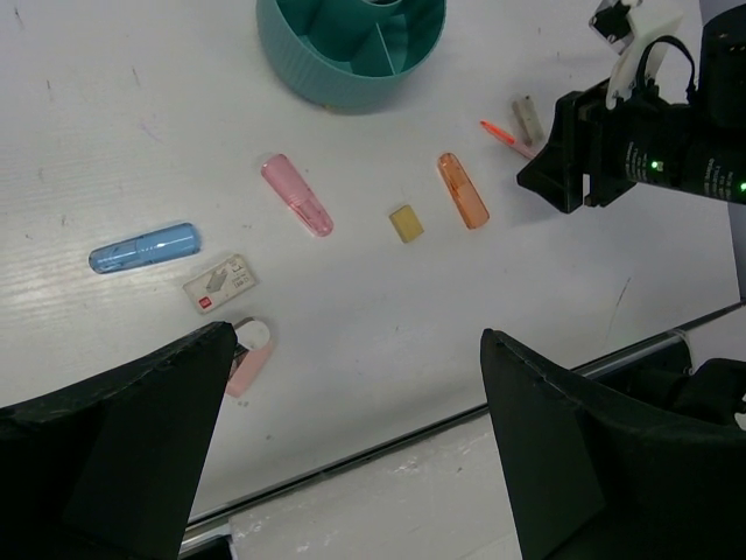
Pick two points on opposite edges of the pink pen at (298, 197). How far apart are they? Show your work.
Actual span ≈ 8.5 cm
Opposite edges: (269, 160), (328, 233)
Span in the image = √((328 − 269)² + (233 − 160)²) = 94 px
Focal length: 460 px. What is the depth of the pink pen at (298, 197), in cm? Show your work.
Depth = focal length × actual span ÷ span in the image = 460 × 8.5 ÷ 94 = 41.6 cm
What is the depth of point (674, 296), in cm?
61.8
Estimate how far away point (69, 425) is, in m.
0.071
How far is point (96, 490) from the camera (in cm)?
7.8
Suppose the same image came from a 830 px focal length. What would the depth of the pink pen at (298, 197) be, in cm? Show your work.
Depth = focal length × actual span ÷ span in the image = 830 × 8.5 ÷ 94 = 75.1 cm
